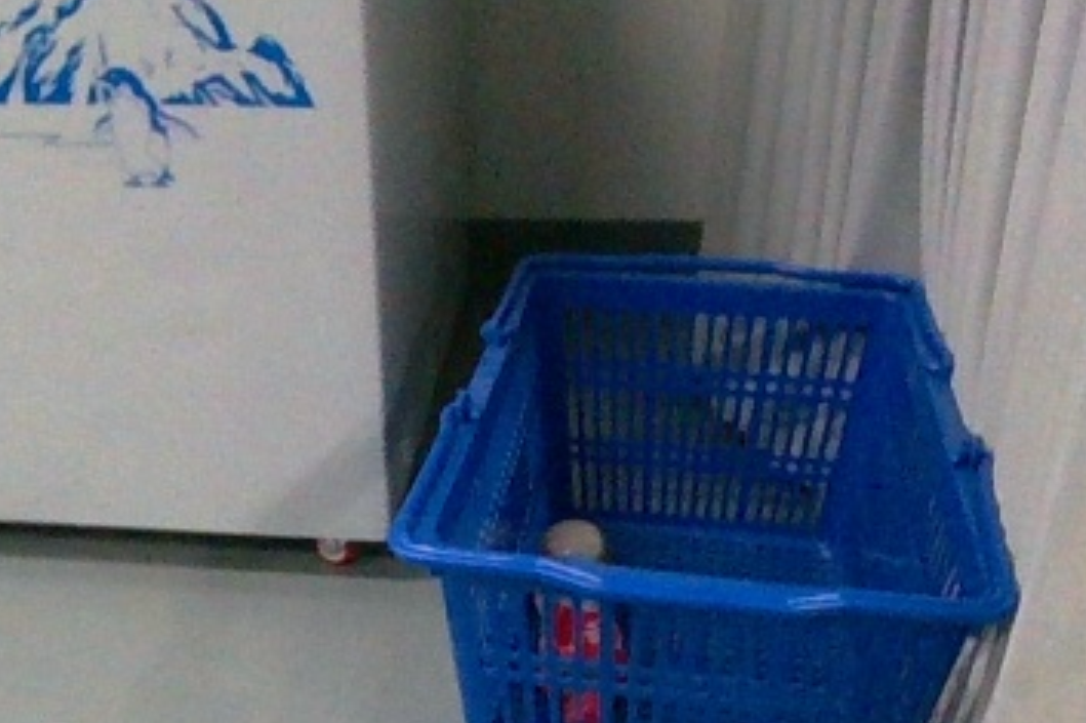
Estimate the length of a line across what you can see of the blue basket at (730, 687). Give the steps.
Actual size ≈ 32.0 cm
Edge pixels: (397, 520), (1017, 588)
Size in the image = √((1017 - 397)² + (588 - 520)²) = 624 px
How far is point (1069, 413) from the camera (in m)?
0.545
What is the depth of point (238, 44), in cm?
76.1
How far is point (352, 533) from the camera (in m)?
0.965
